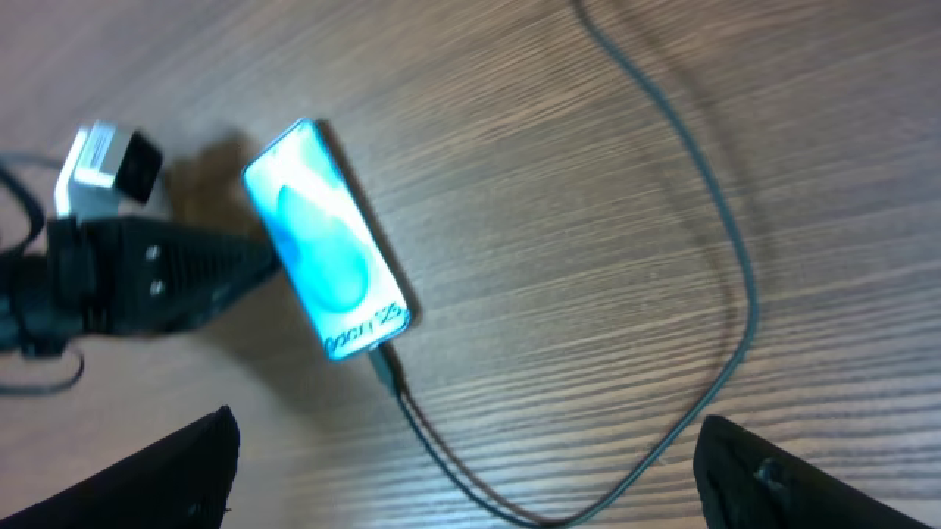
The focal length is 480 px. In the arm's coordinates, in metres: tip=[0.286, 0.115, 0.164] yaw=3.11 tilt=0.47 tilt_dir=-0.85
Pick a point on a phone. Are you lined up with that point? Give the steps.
Phone: at (347, 288)
Where the gripper would land: (573, 301)
Error right in the image ≈ -0.138 m
Error up in the image ≈ 0.001 m
Image right, in the arm's axes = (cos(yaw), sin(yaw)) = (cos(3.11), sin(3.11)) = (-1.000, 0.032)
Image up, in the arm's axes = (-sin(yaw), cos(yaw)) = (-0.032, -1.000)
Move = error right * image right + error up * image up = -0.138 * (-1.000, 0.032) + 0.001 * (-0.032, -1.000) = (0.138, -0.005) m
Goal = tip + move = (0.286, 0.115) + (0.138, -0.005) = (0.424, 0.110) m
Distance to move = sqrt(0.138^2 + (-0.005)^2) = 0.138 m
Lined up (within 0.02 m)? 0.138 >= 0.02, so no
